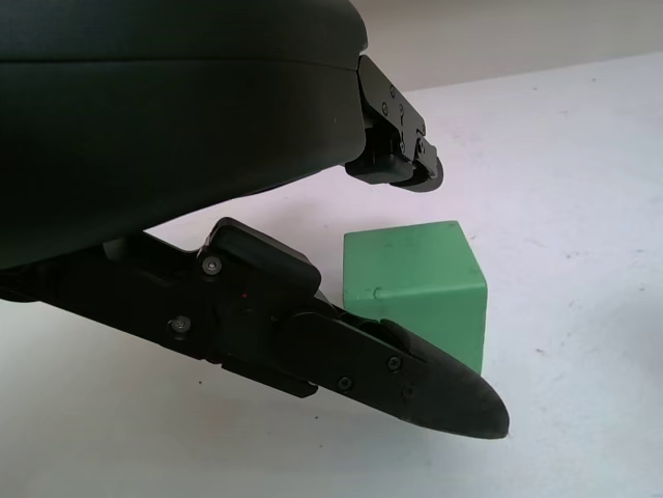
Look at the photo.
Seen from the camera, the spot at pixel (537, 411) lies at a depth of 15.7 centimetres.
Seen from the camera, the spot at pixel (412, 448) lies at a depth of 15.7 centimetres.
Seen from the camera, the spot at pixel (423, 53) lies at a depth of 44.6 centimetres.
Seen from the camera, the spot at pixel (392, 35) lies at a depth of 43.7 centimetres.
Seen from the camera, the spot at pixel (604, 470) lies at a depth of 13.9 centimetres.
